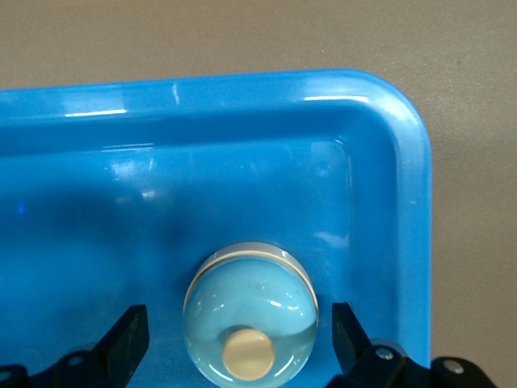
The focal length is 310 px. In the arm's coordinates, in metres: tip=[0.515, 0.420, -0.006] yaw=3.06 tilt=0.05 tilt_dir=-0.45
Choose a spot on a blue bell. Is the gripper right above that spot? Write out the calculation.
Blue bell: at (249, 312)
Spot straight below the gripper: (239, 309)
Offset right in the picture ≈ 0.009 m
Offset up in the picture ≈ 0.018 m
Picture right, in the arm's axes = (cos(yaw), sin(yaw)) = (cos(3.06), sin(3.06)) = (-0.997, 0.082)
Picture up, in the arm's axes = (-sin(yaw), cos(yaw)) = (-0.082, -0.997)
Move = offset right × picture right + offset up × picture up = 0.009 × (-0.997, 0.082) + 0.018 × (-0.082, -0.997) = (-0.010, -0.017) m
Target = tip + move = (0.515, 0.420) + (-0.010, -0.017) = (0.505, 0.403) m
Length of the move = √((-0.010)² + (-0.017)²) = 0.01972 m
Lined up (within 0.02 m)? 0.01972 < 0.02, so yes
